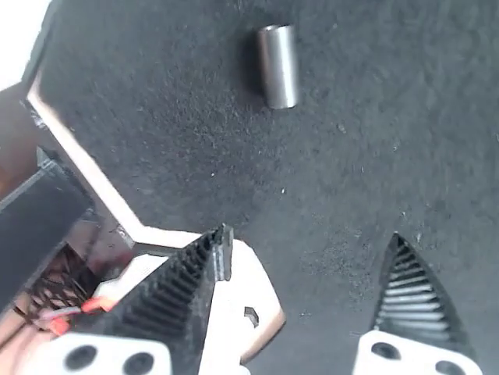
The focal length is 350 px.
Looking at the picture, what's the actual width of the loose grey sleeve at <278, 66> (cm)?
1.8 centimetres
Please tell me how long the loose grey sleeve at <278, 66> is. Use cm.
3.8 centimetres
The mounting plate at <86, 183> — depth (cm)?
20.8 centimetres
